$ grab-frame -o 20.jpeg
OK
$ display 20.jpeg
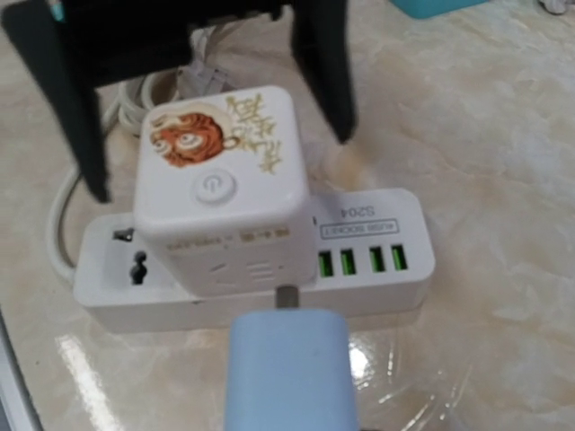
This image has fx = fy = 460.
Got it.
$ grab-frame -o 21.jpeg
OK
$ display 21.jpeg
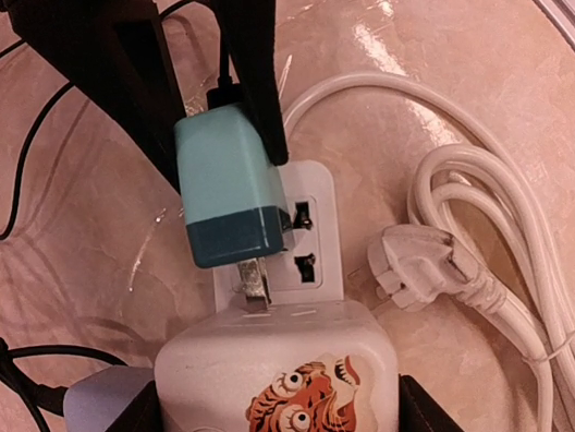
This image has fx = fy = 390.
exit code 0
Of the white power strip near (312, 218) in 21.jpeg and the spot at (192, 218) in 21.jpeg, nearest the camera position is the spot at (192, 218) in 21.jpeg.
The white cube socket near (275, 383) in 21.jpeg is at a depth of 7.7 cm.
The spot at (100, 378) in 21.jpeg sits 11.5 cm from the camera.
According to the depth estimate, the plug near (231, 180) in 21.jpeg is 10.4 cm from the camera.
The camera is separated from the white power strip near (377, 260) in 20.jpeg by 19.1 cm.
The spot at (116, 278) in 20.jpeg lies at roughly 19.3 cm from the camera.
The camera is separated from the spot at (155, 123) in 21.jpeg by 10.2 cm.
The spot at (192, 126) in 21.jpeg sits 10.6 cm from the camera.
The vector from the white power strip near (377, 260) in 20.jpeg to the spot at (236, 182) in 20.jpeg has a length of 8.1 cm.
